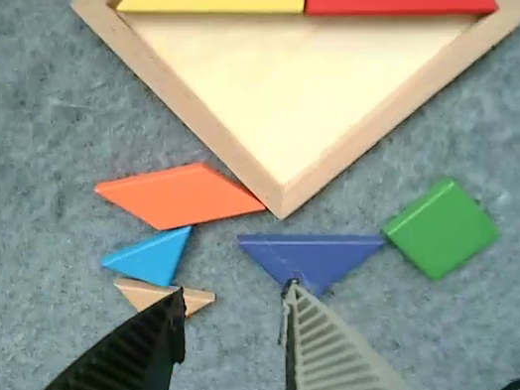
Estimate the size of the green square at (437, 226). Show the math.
Actual size: about 3.6 cm
Opposite edges: (416, 200), (465, 260)
Size in pixels = sqrt((465 - 416)^2 + (260 - 200)^2) = 77 px
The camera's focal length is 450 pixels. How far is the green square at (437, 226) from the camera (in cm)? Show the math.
Distance from the camera = focal length * actual size / size in pixels = 450 * 3.6 / 77 = 21.0 cm
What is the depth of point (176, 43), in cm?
17.6
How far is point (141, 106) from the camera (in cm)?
18.8
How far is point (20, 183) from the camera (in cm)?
20.3
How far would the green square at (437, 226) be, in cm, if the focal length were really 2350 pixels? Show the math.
Distance from the camera = focal length * actual size / size in pixels = 2350 * 3.6 / 77 = 109.9 cm
